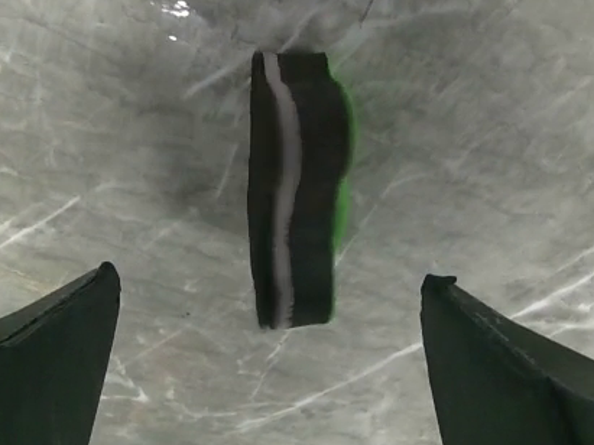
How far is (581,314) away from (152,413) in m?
0.178

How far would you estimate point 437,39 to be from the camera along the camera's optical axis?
14.4 cm

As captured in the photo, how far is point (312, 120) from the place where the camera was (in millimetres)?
122

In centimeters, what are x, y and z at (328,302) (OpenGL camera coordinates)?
(0.8, -2.1, -15.2)

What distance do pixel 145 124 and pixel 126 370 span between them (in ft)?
0.366

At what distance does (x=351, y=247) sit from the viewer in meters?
0.187

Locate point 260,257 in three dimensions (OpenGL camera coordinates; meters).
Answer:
(-0.009, -0.009, -0.142)

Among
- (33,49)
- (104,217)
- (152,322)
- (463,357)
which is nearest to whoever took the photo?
(463,357)

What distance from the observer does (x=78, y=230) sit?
17.9 centimetres

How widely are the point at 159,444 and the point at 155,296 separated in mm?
96

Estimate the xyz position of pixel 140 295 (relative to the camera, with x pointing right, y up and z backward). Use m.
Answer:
(-0.055, -0.026, -0.198)

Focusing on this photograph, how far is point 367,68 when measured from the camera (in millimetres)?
149

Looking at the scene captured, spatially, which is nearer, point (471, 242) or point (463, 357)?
point (463, 357)

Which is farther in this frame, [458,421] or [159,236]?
[159,236]

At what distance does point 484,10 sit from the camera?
5.51 inches

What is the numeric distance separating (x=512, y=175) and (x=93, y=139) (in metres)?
0.124

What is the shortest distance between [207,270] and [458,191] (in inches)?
3.38

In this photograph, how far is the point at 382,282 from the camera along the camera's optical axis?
19.7 centimetres

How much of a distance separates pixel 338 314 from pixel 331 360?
2.7cm

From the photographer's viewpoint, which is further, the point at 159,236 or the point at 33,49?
the point at 159,236

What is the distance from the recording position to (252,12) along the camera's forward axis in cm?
13.8

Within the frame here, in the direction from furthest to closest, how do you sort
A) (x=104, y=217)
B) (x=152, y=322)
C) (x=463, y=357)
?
1. (x=152, y=322)
2. (x=104, y=217)
3. (x=463, y=357)

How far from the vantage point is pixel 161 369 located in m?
0.223
